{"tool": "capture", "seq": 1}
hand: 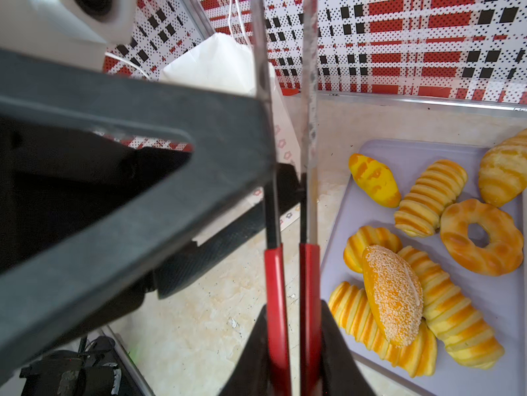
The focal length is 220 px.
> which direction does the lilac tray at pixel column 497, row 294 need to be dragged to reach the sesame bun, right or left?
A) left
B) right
A
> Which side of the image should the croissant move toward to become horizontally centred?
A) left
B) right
A
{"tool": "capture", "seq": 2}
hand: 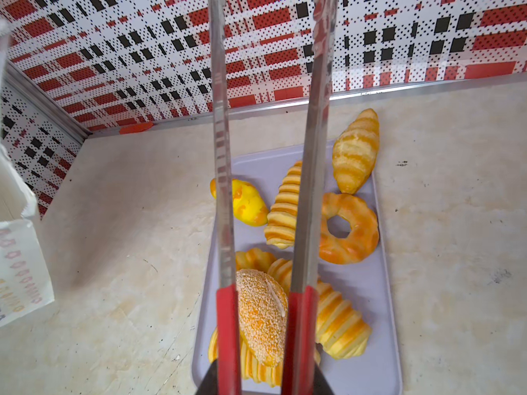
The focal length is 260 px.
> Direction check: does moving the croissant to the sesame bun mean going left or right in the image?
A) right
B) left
B
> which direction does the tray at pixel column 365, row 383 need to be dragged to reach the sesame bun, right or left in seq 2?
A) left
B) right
A
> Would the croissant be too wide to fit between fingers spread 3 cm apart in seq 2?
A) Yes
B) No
A
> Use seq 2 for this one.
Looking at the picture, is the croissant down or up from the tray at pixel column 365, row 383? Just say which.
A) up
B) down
A
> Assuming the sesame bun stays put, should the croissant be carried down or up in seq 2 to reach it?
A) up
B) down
B
